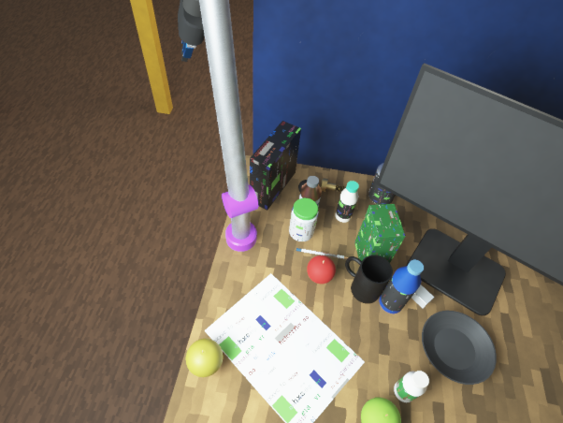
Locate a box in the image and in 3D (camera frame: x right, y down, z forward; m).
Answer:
(274, 163), at (-0.018, -0.121, 0.978)

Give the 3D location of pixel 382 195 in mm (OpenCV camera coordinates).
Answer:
(281, -46, 1099)

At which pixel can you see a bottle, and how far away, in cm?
(401, 287), 84.4 cm

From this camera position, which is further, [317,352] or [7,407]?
[7,407]

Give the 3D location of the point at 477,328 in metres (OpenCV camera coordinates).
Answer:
(0.454, 0.269, 0.914)

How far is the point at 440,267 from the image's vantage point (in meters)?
1.017

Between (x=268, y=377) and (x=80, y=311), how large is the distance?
4.236ft

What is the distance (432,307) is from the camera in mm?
959

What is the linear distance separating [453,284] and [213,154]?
173.5cm

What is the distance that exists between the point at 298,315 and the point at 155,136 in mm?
1901

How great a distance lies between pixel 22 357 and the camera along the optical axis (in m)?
1.641

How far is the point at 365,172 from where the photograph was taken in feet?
4.650

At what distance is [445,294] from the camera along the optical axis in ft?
3.202

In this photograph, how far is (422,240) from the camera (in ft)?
3.483

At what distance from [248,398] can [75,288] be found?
1364mm

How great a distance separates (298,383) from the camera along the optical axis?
0.837 meters

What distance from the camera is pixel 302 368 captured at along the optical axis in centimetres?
85.5

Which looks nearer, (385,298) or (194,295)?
(385,298)
